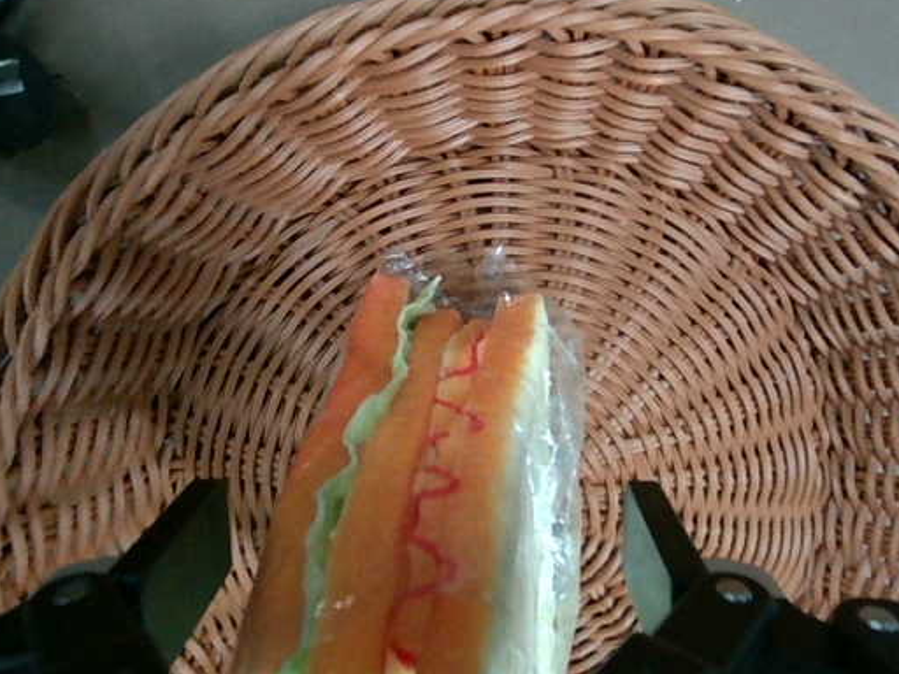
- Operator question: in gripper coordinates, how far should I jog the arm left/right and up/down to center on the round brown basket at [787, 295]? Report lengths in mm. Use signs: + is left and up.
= -112, 36
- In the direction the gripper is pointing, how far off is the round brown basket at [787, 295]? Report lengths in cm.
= 6
